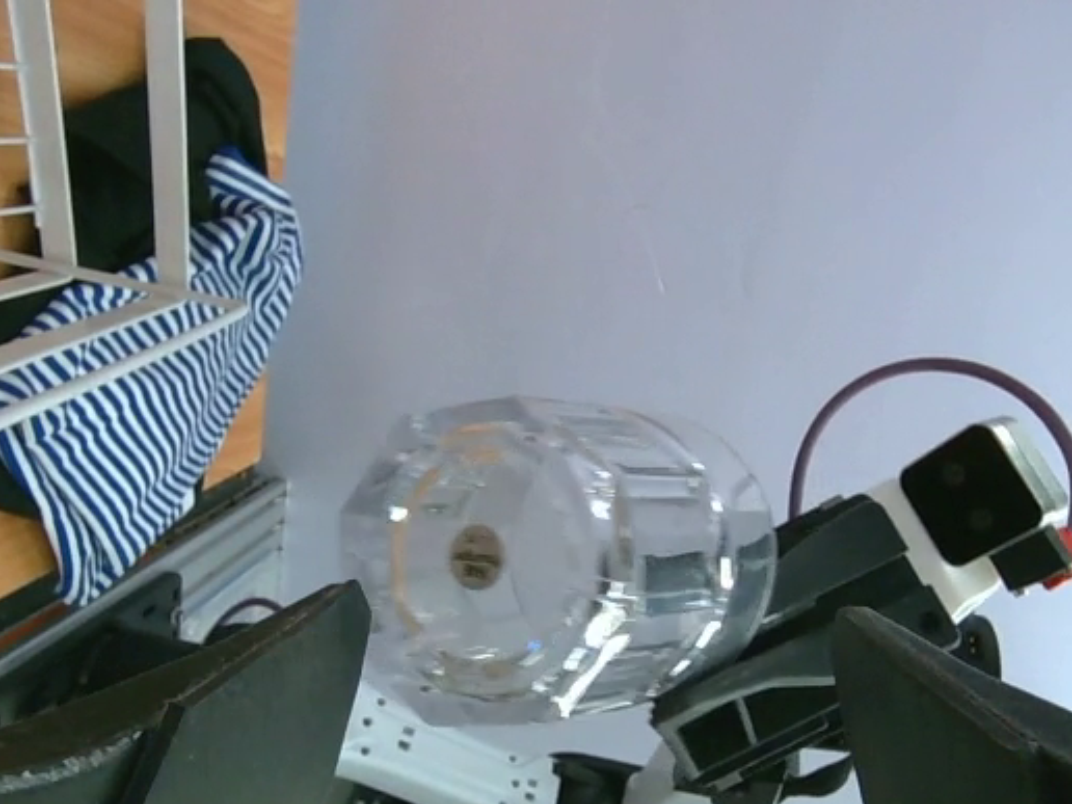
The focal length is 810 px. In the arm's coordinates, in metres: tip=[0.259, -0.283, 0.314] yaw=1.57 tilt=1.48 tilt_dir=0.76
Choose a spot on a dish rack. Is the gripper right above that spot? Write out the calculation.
Dish rack: pixel (34, 67)
Going straight down, the gripper lands at: (580, 604)
Offset right in the picture ≈ 0.135 m, after correcting for the viewing angle (in raw pixels, the point is left of the landing spot)
Offset up in the picture ≈ -0.184 m, after correcting for the viewing angle (in raw pixels, the point is above the landing spot)
Picture right, in the arm's axes = (cos(yaw), sin(yaw)) = (cos(1.57), sin(1.57)) = (0.001, 1.000)
Picture up, in the arm's axes = (-sin(yaw), cos(yaw)) = (-1.000, 0.001)
Move = offset right · picture right + offset up · picture up = 0.135 · (0.001, 1.000) + (-0.184) · (-1.000, 0.001) = (0.184, 0.135) m
New position = tip + move = (0.259, -0.283) + (0.184, 0.135) = (0.443, -0.148) m
Length of the move = √(0.184² + 0.135²) = 0.228 m
Lined up (within 0.02 m)? 0.228 ≥ 0.02, so no
